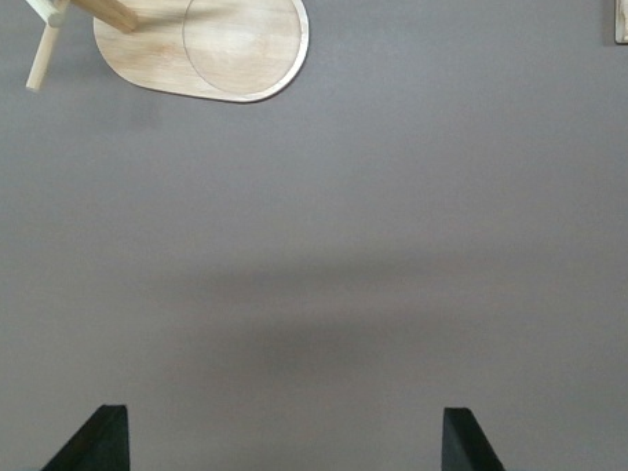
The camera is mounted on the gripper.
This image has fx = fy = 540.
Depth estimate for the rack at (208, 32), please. 534 mm
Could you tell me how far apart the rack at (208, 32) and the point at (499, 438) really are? 544 mm
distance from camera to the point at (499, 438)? 608 mm
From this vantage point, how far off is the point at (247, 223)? 574 mm
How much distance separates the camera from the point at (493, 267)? 575 mm
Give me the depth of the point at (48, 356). 605 mm
